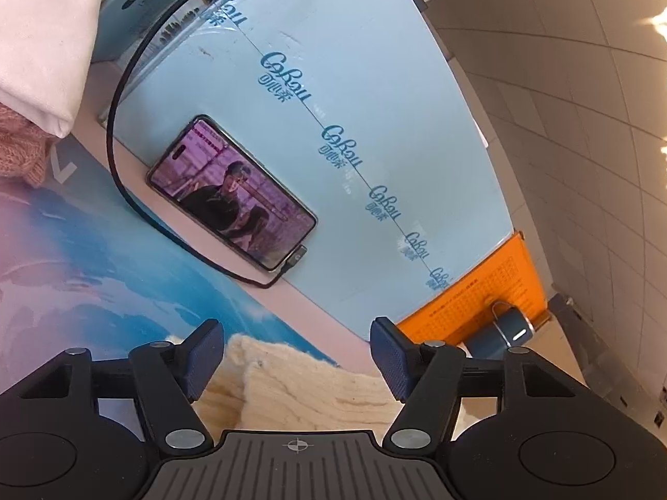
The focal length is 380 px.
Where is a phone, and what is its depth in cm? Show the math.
Position in the image: (204, 172)
Edge pixels: (207, 228), (260, 165)
Size in pixels = sqrt((260 - 207)**2 + (228 - 165)**2) = 82 px
Real size ~ 7.4 cm
Distance = focal length * real size / size in pixels = 380 * 7.4 / 82 = 34.3 cm
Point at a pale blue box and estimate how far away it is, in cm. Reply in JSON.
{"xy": [319, 65], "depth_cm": 30.8}
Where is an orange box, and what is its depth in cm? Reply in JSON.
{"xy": [456, 314], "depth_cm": 56.7}
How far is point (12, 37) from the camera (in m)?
0.103
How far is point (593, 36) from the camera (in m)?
1.656
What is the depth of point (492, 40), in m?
2.896
